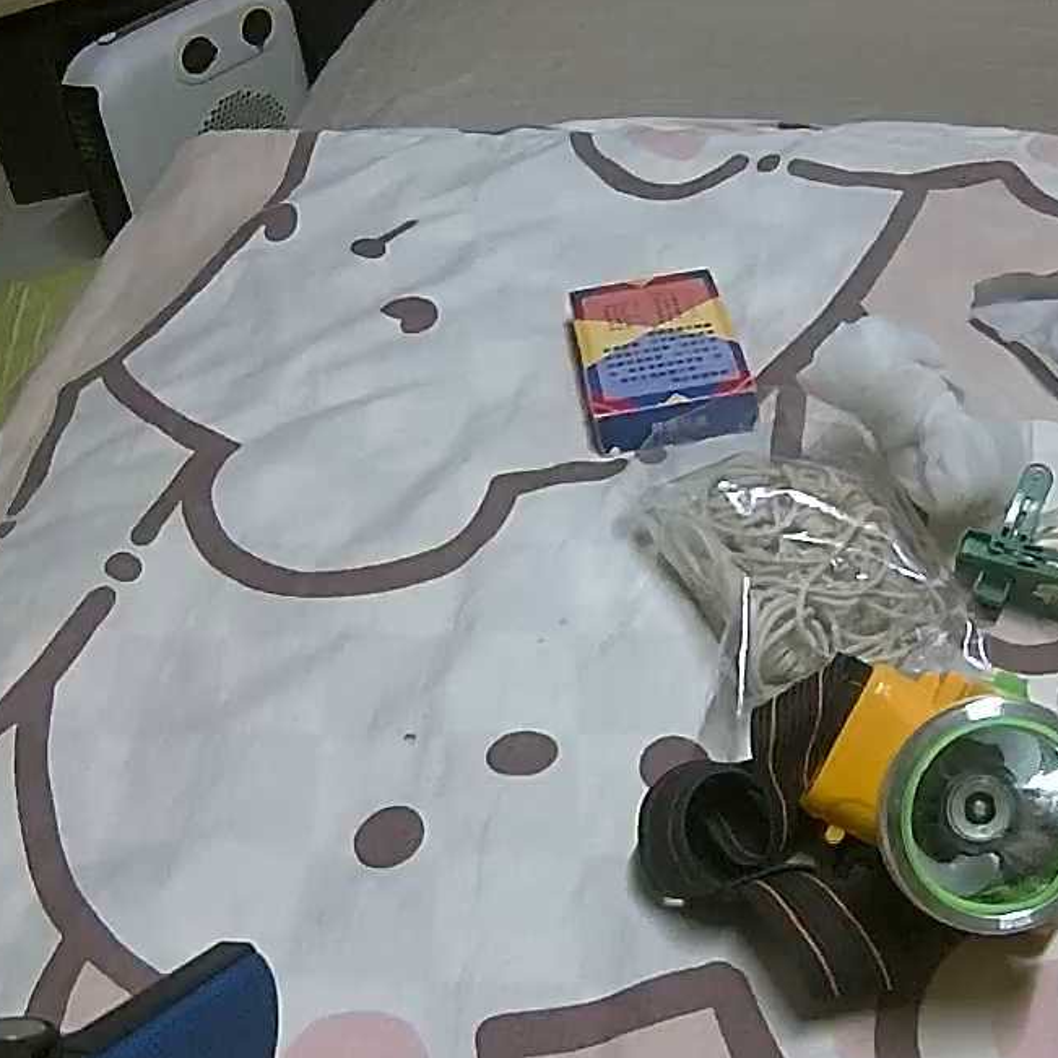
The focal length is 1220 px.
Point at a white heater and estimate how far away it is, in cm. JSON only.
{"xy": [192, 96], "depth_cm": 91.8}
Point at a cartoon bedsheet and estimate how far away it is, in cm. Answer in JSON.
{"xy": [290, 527], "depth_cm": 40.4}
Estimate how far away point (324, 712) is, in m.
0.354
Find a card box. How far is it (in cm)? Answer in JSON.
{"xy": [663, 356], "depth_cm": 44.1}
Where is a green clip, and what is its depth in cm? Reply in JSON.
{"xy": [1029, 559], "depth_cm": 35.7}
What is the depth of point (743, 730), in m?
0.346
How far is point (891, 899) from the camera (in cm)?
27.9
